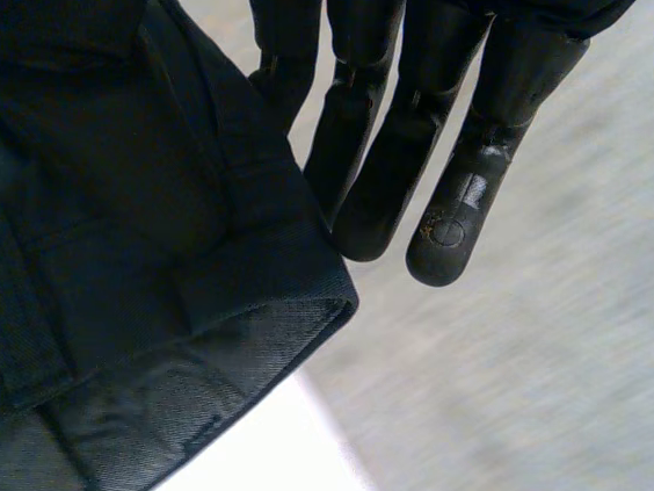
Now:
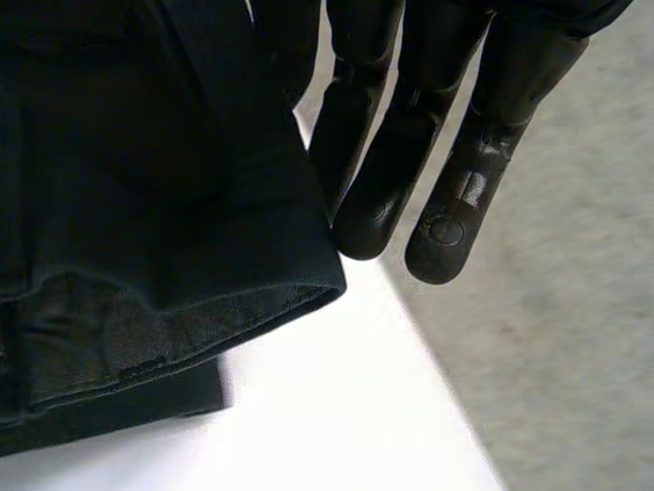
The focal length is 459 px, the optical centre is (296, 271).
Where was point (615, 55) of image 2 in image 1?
[528, 199]
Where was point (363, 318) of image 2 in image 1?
out of view
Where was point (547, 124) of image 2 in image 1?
[474, 266]
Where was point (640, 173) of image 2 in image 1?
[573, 316]
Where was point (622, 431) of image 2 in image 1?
out of view
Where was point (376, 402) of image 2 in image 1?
out of view
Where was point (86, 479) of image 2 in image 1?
out of view
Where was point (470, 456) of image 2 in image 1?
out of view
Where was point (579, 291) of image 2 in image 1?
[531, 443]
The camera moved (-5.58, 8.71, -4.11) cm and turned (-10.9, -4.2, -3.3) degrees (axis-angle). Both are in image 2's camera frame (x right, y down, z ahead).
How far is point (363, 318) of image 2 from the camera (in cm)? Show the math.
In image 1: out of view, so can't triangulate
Estimated depth ~ 51.7 cm
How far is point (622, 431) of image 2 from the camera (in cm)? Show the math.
In image 1: out of view, so can't triangulate
Estimated depth ~ 56.0 cm
